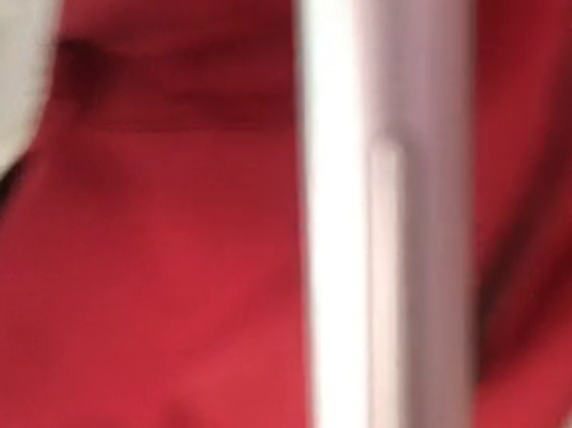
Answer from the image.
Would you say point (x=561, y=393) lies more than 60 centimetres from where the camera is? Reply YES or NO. NO
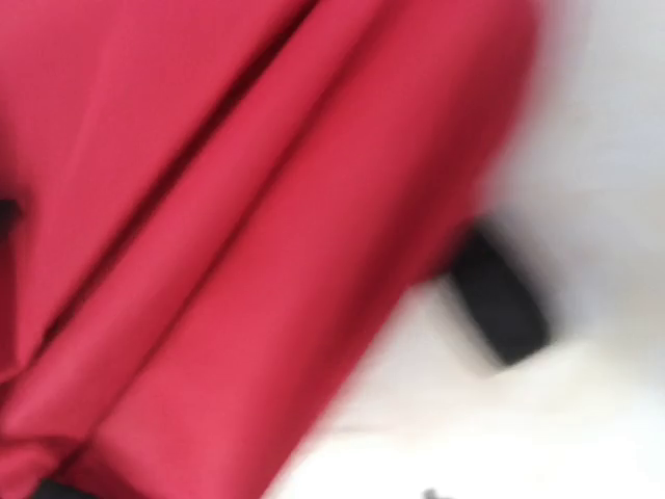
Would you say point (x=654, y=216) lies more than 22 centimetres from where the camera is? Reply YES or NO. NO
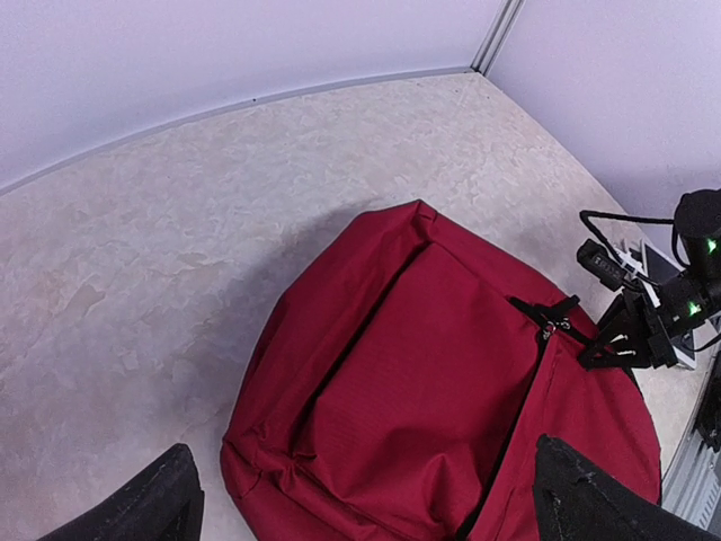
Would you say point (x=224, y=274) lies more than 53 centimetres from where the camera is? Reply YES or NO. NO
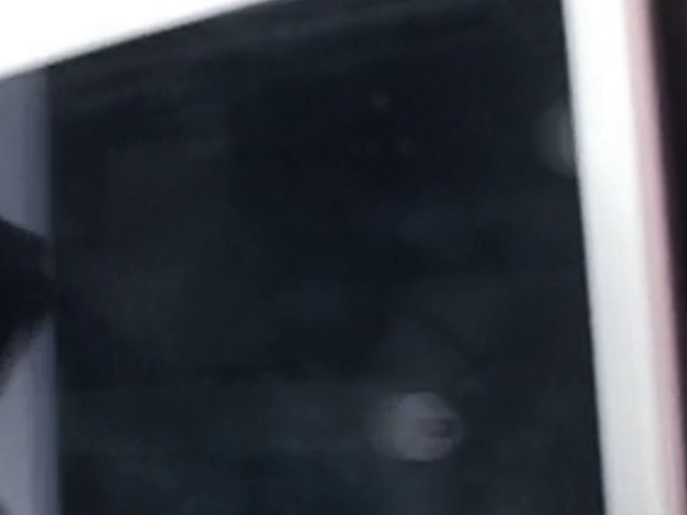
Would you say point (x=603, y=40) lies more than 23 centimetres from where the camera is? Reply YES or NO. NO
